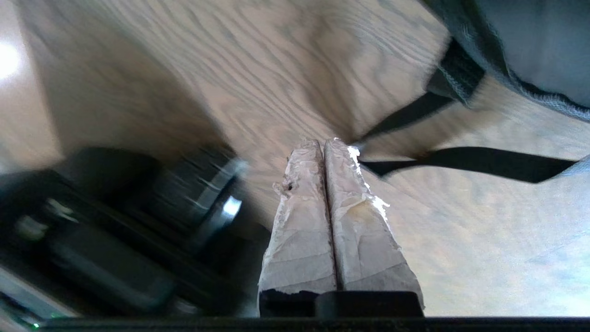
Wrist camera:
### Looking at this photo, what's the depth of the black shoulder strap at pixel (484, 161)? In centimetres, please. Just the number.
27.9

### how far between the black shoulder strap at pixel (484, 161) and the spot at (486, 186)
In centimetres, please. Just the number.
3.5

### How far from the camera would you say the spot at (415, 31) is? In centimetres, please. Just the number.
24.3

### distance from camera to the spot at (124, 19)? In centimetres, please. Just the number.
35.4

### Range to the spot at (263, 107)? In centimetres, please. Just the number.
35.0

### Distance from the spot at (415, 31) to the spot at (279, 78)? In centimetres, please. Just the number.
14.1

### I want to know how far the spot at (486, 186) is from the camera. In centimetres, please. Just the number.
29.9

